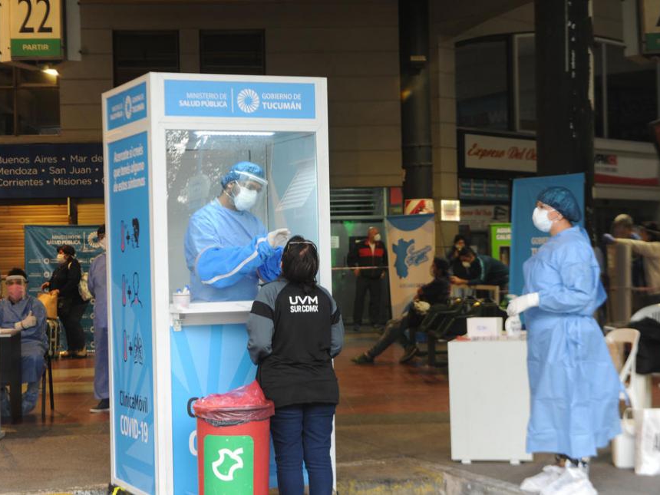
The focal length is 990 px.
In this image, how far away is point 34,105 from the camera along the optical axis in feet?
56.9

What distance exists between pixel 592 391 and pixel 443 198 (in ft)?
41.6

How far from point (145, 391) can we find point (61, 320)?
346 inches

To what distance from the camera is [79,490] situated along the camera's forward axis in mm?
6173

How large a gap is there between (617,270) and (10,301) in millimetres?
6635

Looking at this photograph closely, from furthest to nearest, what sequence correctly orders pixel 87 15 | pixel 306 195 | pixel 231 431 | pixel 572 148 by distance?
1. pixel 87 15
2. pixel 572 148
3. pixel 306 195
4. pixel 231 431

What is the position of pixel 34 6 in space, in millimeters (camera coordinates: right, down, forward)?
(-3278, -2670, 10867)

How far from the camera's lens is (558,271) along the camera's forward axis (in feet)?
18.8

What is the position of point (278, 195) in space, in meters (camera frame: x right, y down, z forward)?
(-0.33, -0.33, 6.24)

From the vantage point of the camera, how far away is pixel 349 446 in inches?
291

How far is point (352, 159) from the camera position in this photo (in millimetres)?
17649

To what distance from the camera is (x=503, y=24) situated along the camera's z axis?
2012 centimetres

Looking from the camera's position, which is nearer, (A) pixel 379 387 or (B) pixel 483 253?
(A) pixel 379 387

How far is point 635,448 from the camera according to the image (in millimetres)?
6511

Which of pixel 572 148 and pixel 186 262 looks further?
pixel 572 148

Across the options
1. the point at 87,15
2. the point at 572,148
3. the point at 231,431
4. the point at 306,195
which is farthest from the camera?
the point at 87,15

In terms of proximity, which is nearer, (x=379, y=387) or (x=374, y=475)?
(x=374, y=475)

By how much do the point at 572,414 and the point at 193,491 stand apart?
2.22 metres

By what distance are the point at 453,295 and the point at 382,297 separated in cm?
233

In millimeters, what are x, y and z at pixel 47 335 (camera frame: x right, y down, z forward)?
(-3080, 964, 10713)

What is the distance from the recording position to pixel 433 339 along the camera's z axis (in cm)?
1176

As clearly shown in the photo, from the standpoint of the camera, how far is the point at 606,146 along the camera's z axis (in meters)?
22.2

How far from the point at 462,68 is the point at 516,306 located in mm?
14575
